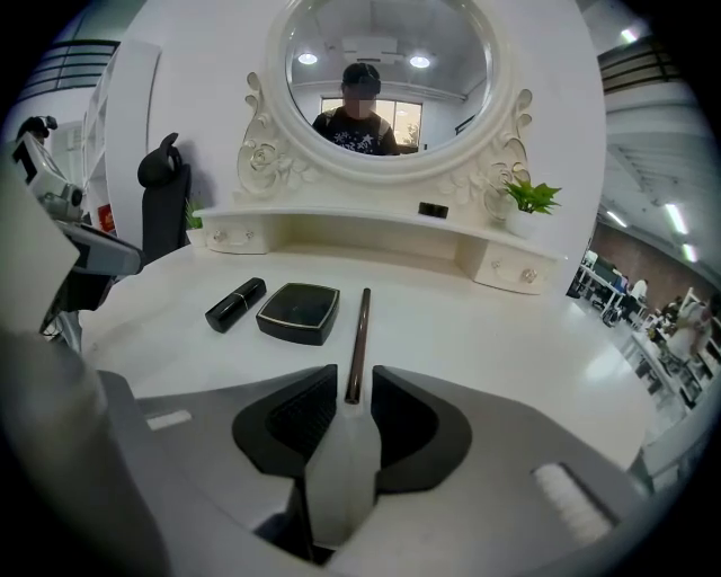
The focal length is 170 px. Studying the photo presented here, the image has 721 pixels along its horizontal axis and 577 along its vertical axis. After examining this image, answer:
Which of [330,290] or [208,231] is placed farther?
[208,231]

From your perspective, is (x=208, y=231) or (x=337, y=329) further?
(x=208, y=231)

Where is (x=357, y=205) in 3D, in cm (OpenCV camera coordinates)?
(-0.3, -16.2, 33.2)

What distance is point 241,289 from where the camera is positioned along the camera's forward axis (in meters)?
0.161

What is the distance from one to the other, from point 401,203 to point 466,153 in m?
0.160

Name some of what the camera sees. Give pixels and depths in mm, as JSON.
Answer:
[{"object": "slim dark makeup pencil", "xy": [358, 334], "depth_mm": 147}, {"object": "black lipstick", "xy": [236, 304], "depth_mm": 144}, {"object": "square black compact", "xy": [299, 311], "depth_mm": 142}]

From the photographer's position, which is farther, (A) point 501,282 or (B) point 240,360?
(A) point 501,282

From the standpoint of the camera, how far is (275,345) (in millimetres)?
133

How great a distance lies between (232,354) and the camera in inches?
4.71

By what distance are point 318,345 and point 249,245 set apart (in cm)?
25.7

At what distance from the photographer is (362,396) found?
0.105 metres

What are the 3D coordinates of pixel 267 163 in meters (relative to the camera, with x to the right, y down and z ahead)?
(-0.195, -0.256, 0.292)

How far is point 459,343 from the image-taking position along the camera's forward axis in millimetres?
149

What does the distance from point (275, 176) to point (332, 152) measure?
0.141 m

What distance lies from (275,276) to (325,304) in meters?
0.123

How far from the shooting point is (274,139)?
10.88 inches

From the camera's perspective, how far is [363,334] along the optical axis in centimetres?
14.7

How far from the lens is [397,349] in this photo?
0.142 m
